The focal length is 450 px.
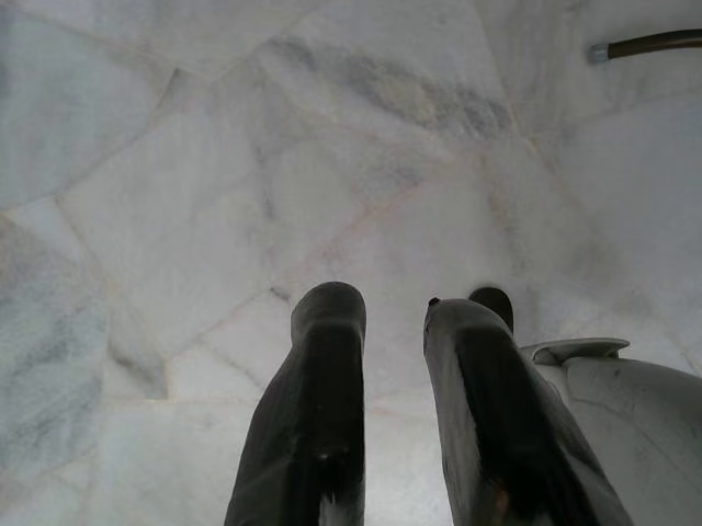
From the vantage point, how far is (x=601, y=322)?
0.648m

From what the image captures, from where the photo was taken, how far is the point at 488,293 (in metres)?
0.652

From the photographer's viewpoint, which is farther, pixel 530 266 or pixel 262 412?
pixel 530 266

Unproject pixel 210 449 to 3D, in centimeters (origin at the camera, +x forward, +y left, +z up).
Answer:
(69.6, 22.1, -28.9)

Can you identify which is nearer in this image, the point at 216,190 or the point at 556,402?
the point at 556,402

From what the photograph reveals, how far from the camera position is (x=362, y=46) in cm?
68.9

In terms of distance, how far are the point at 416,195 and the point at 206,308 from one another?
0.365 meters

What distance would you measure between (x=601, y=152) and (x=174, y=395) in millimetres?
738

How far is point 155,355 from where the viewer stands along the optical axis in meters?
0.709

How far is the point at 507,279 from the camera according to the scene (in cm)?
66.0

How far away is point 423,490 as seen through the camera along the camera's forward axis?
0.664m

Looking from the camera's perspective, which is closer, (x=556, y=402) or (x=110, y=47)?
(x=556, y=402)

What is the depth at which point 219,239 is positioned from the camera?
0.703 meters

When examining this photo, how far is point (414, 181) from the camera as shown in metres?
0.674

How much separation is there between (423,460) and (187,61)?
71.3 centimetres

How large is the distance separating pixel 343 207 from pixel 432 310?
59.5 cm

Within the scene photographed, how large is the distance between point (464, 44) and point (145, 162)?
526mm

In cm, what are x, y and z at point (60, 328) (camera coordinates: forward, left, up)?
(72.5, 47.0, -10.6)

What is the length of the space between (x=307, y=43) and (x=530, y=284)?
496 millimetres

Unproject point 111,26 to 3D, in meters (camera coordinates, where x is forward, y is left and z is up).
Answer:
(0.730, 0.391, 0.381)

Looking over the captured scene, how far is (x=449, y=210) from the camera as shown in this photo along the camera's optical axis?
66.9 cm
